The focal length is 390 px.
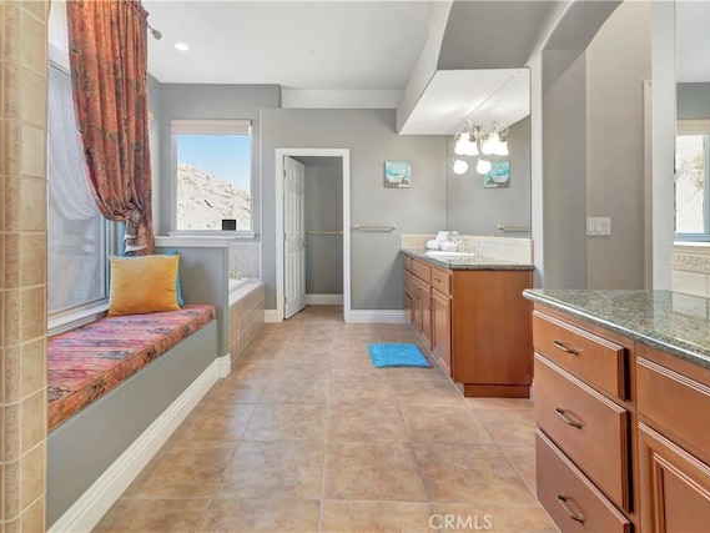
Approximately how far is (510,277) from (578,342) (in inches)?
57.6

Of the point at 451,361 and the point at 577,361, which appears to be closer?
the point at 577,361

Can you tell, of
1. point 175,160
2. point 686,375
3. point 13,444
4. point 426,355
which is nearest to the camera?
point 686,375

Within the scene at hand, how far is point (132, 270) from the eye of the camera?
2.54 meters

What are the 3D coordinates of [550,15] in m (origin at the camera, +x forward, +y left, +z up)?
(2.35, -1.15, 1.47)

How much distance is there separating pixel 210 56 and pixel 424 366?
3683mm

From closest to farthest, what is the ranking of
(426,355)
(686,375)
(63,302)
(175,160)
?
(686,375) < (63,302) < (426,355) < (175,160)

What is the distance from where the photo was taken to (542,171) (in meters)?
2.46

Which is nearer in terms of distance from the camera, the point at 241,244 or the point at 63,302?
the point at 63,302

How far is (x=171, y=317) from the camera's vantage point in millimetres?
2426

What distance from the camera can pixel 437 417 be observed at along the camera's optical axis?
7.61ft

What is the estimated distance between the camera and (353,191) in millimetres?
4759

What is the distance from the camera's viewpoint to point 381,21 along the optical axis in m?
3.39

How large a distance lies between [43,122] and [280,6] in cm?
265

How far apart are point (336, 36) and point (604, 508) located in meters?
3.86

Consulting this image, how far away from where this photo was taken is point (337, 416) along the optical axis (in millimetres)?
2305

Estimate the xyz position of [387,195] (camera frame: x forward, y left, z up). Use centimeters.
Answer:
(478, -39, 86)

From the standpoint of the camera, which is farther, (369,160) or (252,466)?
(369,160)

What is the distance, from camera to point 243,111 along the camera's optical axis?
4.72 m

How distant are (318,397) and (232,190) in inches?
125

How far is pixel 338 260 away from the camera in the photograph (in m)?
6.21

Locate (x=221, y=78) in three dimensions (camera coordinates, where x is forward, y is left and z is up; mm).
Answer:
(4529, 1550, 2183)

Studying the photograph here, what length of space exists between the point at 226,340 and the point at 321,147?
105 inches
